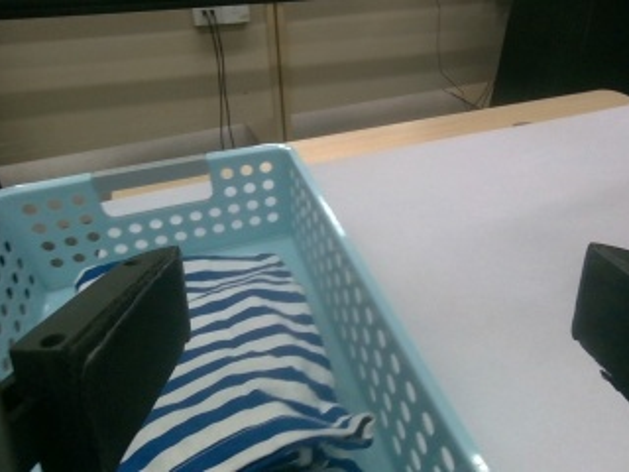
Input: I need to know: is the basket wall at <335, 236> nearer the camera than the surface at <398, 323> is? Yes or no?
Output: No.
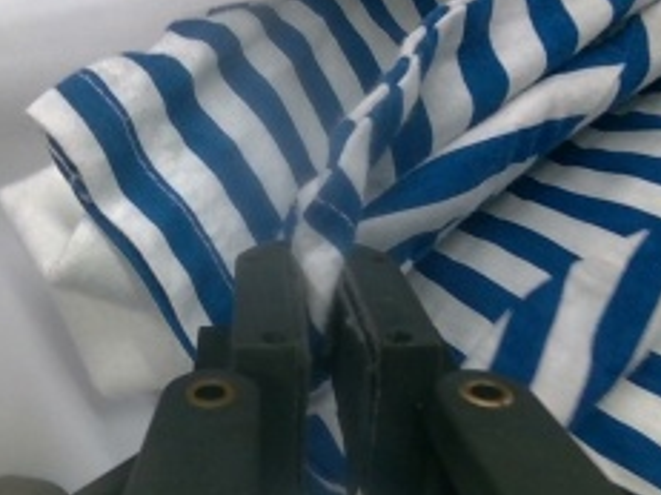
Input: I need to know: is the surface at <413, 359> nearer the camera than the surface at <459, 67> is? Yes or no?
Output: Yes.
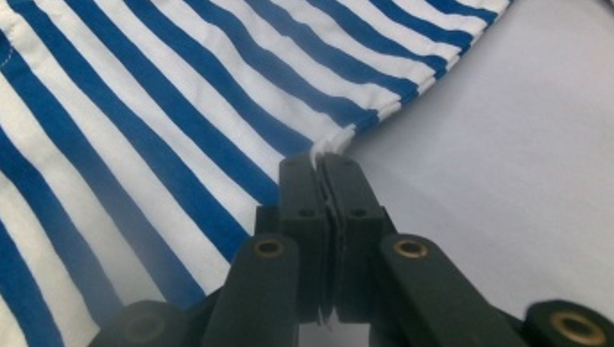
Input: I need to know: is the surface at <222, 2> nearer the camera than the surface at <443, 76> is? Yes or no?
Output: No.
